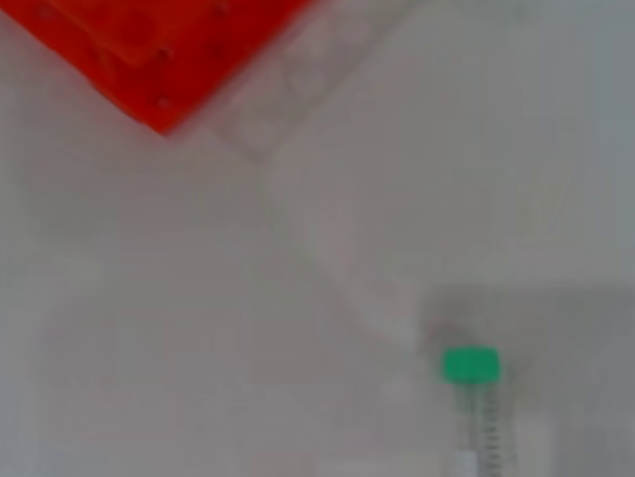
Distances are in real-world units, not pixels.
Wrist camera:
distance from point (x=41, y=56) to point (x=534, y=419)	29.8 cm.
distance from point (x=227, y=84) to point (x=574, y=418)	23.0 cm.
distance from point (x=216, y=63) to point (x=543, y=388)	22.0 cm.
depth at point (x=543, y=388)	28.9 cm.
